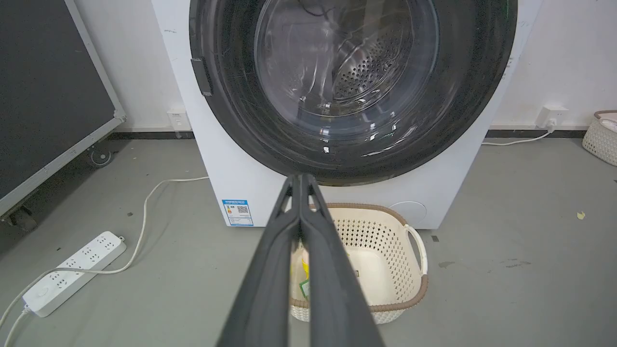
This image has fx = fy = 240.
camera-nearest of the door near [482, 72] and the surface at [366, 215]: The door near [482, 72]
